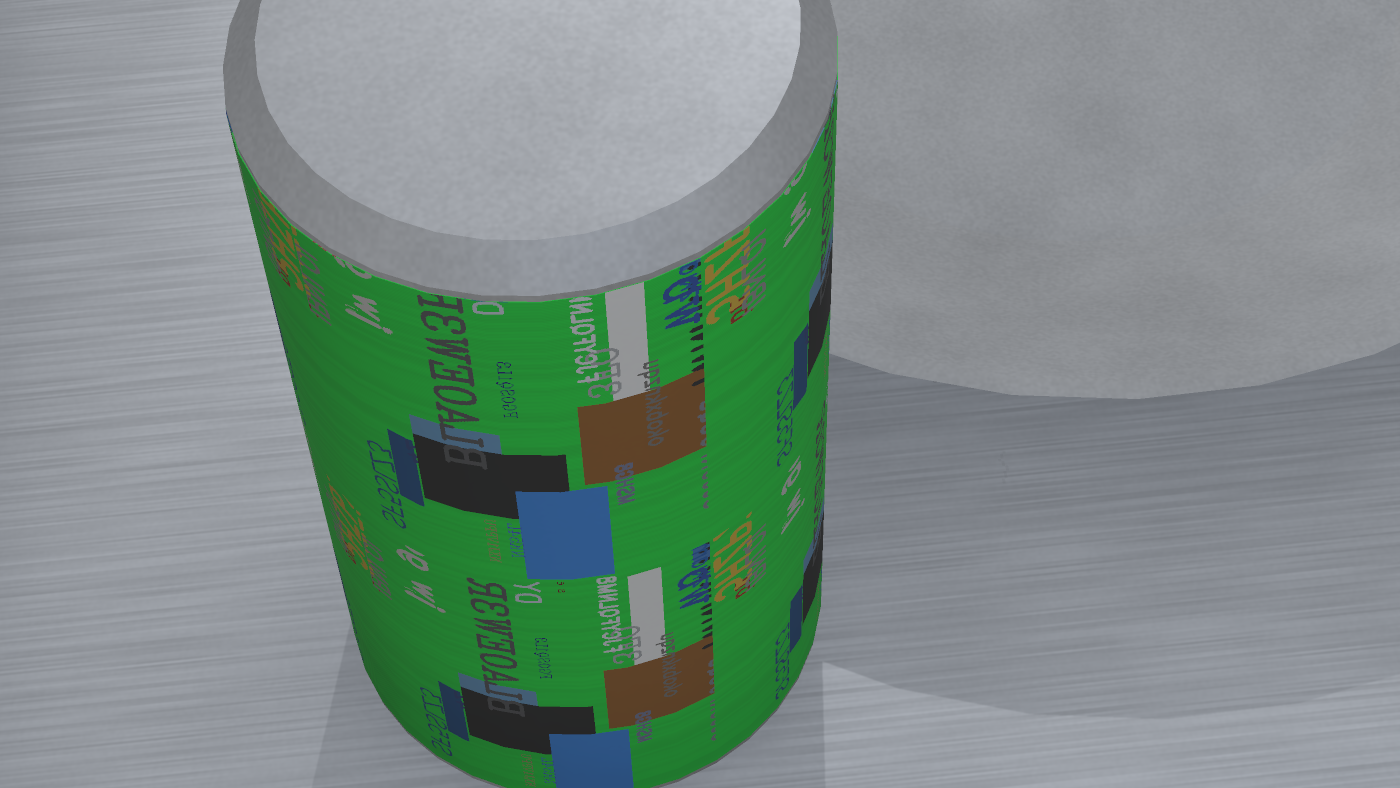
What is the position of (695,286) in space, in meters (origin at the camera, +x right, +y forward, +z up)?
(0.000, 0.287, 0.011)

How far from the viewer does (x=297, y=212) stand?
0.285 metres

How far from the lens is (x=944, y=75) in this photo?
44.5 centimetres

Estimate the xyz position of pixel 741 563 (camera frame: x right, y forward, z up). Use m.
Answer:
(0.005, 0.339, -0.021)

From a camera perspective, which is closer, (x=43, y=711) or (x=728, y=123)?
(x=728, y=123)

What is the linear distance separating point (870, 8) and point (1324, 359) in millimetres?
105

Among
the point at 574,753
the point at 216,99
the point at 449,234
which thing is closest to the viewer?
the point at 449,234

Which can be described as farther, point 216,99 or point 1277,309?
point 216,99

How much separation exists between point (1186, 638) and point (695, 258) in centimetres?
13.6

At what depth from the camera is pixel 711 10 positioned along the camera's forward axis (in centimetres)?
29.5

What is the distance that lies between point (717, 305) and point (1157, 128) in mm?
165

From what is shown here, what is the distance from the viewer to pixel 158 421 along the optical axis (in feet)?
1.360

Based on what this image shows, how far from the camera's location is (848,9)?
0.453 meters

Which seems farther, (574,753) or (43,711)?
(43,711)

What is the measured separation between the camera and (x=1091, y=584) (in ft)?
1.298

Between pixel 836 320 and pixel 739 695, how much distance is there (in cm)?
6.1

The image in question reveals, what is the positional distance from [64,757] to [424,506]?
94 mm

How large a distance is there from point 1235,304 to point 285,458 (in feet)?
0.463

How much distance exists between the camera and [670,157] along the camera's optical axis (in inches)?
11.19

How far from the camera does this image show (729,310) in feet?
0.966

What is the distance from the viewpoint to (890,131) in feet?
1.438

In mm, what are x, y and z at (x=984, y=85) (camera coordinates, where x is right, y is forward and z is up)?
(45, 443, 49)

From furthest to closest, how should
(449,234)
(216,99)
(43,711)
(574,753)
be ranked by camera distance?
(216,99) > (43,711) > (574,753) > (449,234)
